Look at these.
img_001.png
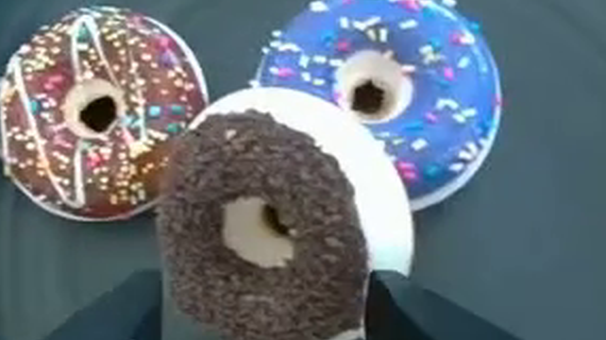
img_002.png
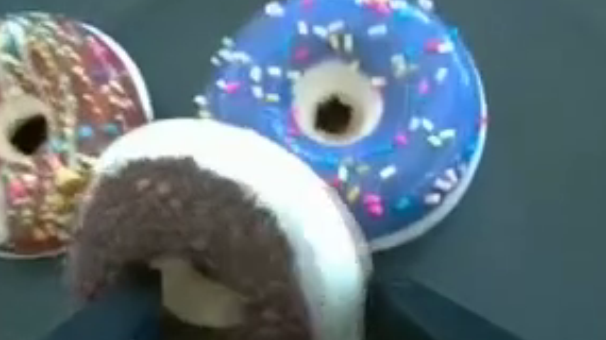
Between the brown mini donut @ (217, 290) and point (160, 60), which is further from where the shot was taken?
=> point (160, 60)
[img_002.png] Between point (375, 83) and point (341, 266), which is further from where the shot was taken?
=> point (375, 83)
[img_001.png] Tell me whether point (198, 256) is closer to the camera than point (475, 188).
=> Yes.
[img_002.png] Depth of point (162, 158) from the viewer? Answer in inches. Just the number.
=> 4
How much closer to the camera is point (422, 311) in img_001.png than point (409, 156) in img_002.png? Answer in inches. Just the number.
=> 1
